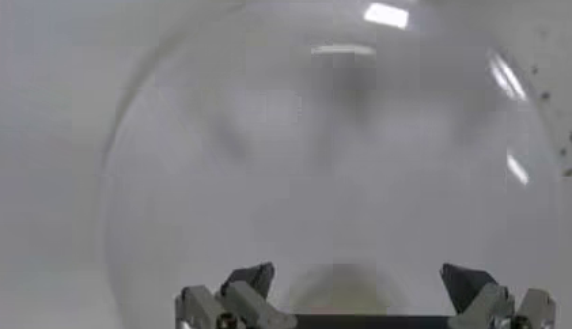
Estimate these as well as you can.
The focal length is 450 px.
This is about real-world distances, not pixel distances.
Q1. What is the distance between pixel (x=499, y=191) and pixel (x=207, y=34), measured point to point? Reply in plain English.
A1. Around 238 mm.

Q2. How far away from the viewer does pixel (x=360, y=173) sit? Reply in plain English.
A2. About 322 mm.

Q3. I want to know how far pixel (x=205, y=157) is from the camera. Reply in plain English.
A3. Pixel (x=205, y=157) sits about 312 mm away.

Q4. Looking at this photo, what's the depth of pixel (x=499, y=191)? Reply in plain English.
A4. The camera is 323 mm from pixel (x=499, y=191).

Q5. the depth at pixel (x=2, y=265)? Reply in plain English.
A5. 308 mm from the camera.

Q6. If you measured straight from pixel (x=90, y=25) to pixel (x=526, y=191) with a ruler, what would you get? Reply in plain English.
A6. roughly 334 mm

